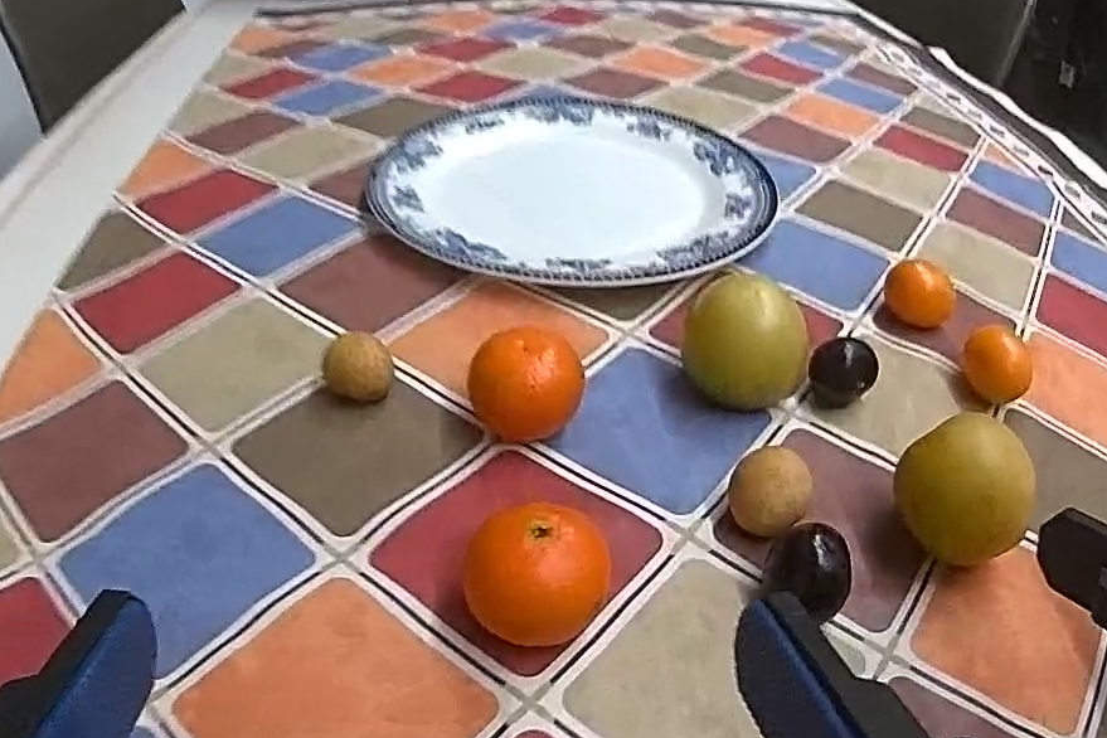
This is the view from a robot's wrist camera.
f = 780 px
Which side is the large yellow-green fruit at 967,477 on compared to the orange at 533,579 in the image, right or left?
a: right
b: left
a: right
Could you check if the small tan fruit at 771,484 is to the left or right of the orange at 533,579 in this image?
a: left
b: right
b: right
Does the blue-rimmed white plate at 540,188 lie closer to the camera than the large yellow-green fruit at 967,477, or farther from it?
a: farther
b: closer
a: farther
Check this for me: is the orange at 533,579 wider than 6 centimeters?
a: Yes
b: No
b: No
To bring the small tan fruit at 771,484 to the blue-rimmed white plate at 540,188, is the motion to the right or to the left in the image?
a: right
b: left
b: left
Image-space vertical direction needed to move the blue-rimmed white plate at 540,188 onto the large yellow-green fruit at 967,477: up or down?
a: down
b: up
a: down
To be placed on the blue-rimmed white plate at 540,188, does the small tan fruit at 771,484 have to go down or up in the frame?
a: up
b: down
a: up
